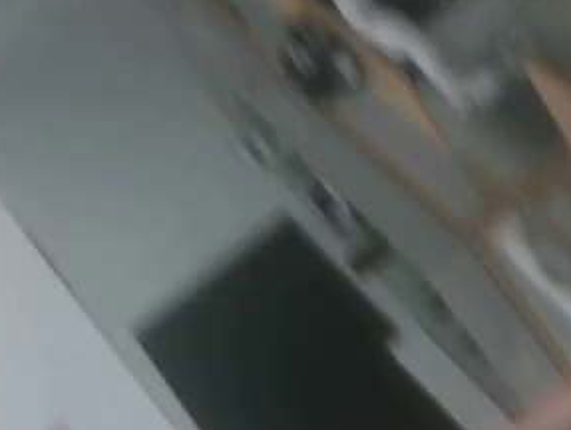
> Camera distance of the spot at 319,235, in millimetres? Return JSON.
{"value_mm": 294}
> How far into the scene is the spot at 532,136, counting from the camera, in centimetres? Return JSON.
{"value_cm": 29.5}
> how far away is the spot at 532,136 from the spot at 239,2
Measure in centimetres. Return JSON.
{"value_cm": 8.3}
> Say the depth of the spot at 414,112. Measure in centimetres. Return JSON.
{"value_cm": 30.2}
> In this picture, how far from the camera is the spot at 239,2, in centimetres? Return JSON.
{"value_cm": 32.1}
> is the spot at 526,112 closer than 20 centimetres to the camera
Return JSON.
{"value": false}
